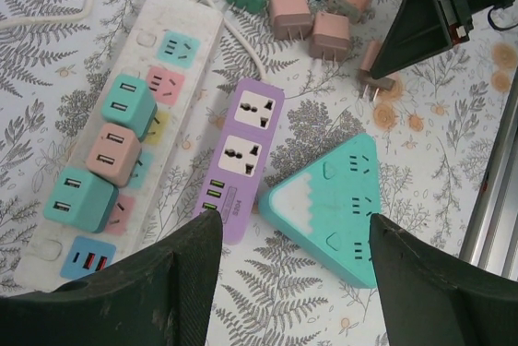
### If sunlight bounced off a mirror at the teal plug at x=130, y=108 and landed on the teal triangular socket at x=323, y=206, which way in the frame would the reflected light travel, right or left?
right

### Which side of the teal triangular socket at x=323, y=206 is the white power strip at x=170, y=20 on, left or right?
left

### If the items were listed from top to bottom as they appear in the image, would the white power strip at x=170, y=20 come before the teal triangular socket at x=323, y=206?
yes

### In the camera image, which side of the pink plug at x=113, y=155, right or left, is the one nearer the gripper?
right

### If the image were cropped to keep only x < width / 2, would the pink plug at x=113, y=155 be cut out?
no

